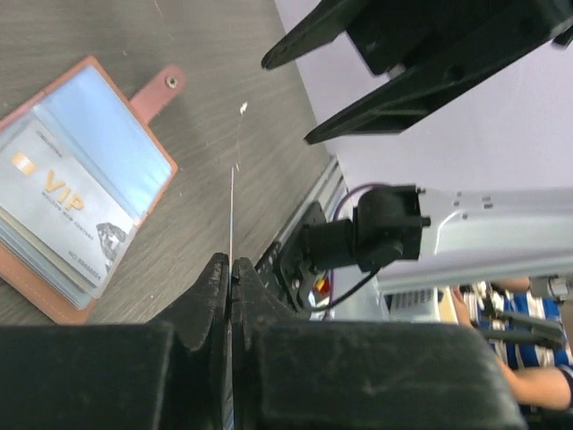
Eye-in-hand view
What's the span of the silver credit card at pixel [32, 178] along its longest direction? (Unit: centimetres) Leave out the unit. 8.6
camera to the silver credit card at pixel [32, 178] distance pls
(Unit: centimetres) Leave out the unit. 20.1
